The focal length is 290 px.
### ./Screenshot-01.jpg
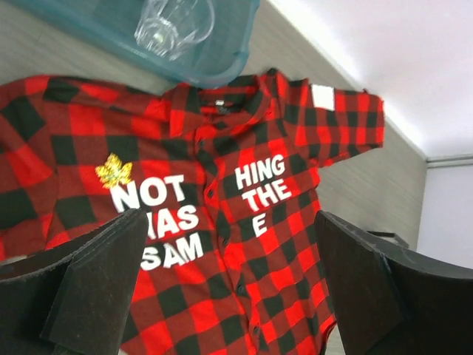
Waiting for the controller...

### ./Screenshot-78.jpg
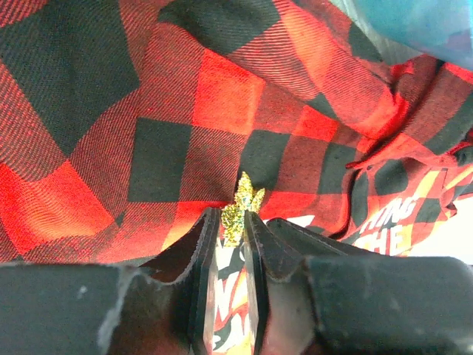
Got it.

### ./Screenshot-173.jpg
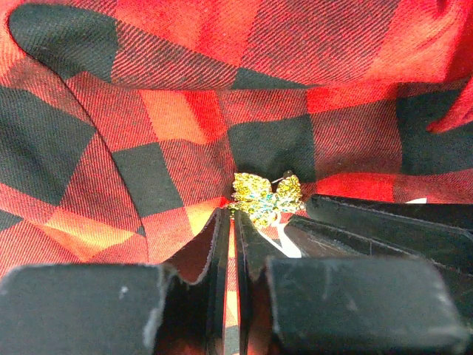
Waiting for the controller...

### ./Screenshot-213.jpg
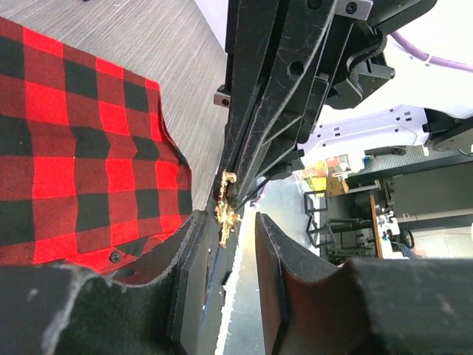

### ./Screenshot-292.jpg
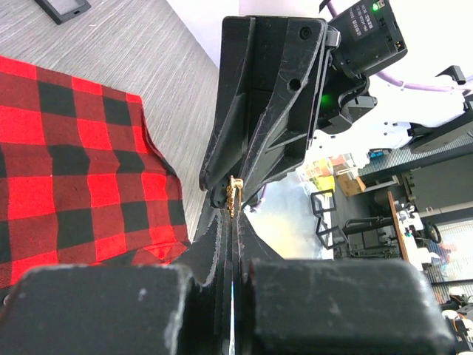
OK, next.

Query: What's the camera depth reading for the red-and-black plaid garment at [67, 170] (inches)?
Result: Seen from the camera, the red-and-black plaid garment at [67, 170] lies at a depth of 12.4 inches.
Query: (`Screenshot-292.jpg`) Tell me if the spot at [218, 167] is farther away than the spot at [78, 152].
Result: no
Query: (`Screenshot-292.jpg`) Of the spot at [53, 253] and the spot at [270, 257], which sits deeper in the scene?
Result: As for the spot at [53, 253] and the spot at [270, 257], the farther away is the spot at [53, 253].
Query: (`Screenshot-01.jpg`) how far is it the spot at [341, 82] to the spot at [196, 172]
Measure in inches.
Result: As the crow flies, the spot at [341, 82] to the spot at [196, 172] is 17.4 inches.
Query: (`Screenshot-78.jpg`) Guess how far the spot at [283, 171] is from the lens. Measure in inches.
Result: The camera sees the spot at [283, 171] at a depth of 7.0 inches.
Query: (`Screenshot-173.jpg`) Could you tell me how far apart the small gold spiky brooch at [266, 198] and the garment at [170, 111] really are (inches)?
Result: A string stretched from the small gold spiky brooch at [266, 198] to the garment at [170, 111] would measure 2.4 inches.
